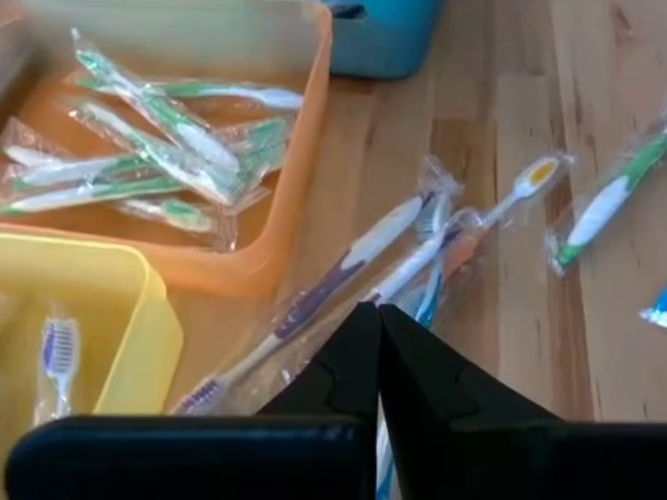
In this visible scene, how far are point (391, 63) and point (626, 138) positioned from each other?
6.43 inches

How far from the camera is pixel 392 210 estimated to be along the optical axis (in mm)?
278

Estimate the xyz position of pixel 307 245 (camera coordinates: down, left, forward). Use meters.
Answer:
(-0.003, 0.015, 0.270)

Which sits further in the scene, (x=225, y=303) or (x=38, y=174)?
(x=38, y=174)

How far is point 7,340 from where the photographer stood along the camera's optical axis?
24.6cm

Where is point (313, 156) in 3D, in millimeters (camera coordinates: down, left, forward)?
(-60, 13, 291)

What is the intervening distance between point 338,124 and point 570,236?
16.7cm

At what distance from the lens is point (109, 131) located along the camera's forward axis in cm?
30.5

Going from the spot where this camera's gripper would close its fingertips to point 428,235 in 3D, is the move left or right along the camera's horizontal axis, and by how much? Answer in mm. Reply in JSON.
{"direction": "right", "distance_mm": 43}

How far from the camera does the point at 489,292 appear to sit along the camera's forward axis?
0.247 metres

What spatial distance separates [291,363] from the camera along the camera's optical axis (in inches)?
9.10

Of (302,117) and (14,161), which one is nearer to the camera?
(302,117)

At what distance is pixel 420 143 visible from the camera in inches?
11.96

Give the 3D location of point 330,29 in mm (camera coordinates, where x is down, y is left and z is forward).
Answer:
(-133, 2, 271)

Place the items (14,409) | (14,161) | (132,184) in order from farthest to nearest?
(14,161), (132,184), (14,409)

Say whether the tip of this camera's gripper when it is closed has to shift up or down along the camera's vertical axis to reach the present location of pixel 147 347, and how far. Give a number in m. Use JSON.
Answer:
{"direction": "down", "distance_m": 0.023}

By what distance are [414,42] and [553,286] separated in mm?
180

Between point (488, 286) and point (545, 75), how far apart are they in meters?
0.181

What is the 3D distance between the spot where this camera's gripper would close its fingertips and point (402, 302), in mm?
125

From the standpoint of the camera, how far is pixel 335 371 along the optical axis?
7.1 centimetres

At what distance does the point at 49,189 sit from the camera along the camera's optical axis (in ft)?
0.929

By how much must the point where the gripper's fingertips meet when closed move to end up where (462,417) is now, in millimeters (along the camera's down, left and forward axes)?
(2, -6, -52)

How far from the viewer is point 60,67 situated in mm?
348

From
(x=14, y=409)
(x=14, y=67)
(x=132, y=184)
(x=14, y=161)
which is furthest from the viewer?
(x=14, y=67)

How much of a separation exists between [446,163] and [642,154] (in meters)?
0.121

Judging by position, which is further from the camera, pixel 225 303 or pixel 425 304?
pixel 225 303

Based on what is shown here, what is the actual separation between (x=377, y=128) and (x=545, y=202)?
0.120 metres
